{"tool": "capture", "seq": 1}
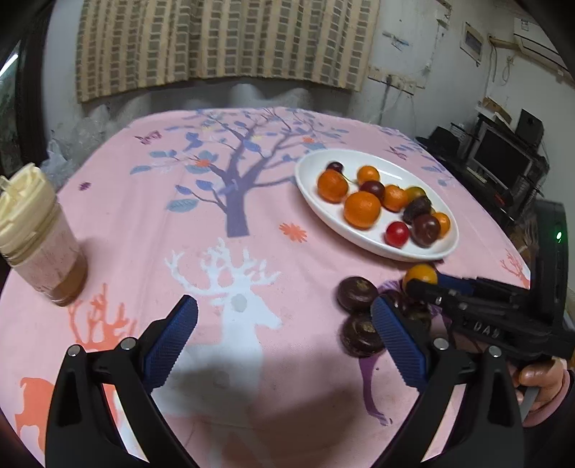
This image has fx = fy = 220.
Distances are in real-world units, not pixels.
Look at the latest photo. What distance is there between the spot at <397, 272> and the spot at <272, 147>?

~30.6 centimetres

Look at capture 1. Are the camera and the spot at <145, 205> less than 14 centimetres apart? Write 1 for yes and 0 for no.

0

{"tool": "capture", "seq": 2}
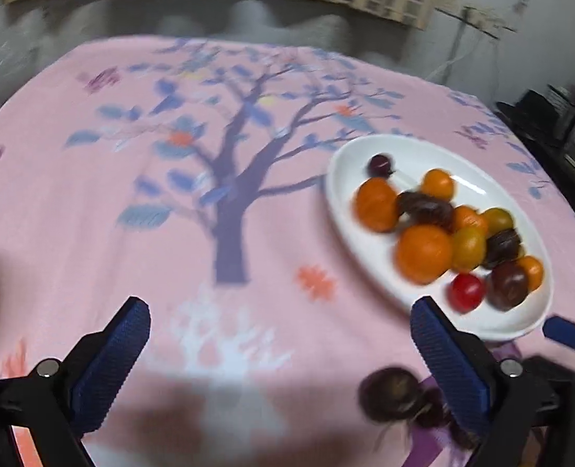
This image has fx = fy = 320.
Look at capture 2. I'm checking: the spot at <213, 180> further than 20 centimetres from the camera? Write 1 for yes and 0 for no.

1

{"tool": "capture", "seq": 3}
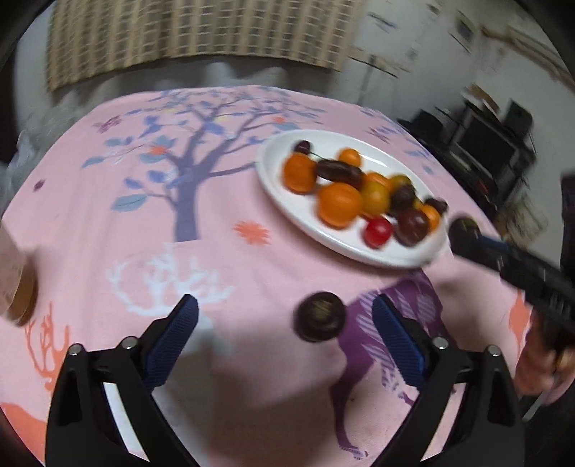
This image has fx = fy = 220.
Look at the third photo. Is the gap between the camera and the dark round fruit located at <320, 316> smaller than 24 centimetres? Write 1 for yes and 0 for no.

1

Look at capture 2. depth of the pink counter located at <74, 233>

~20.2 centimetres

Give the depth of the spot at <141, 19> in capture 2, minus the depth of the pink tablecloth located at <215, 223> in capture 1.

53.5 centimetres

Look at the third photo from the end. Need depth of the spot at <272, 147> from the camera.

~39.1 centimetres

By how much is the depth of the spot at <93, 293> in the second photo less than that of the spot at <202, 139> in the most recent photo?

10.9 centimetres

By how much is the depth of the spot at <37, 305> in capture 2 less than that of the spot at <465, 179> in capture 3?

59.6 centimetres

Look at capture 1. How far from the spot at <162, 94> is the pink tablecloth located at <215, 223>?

~97.8 centimetres

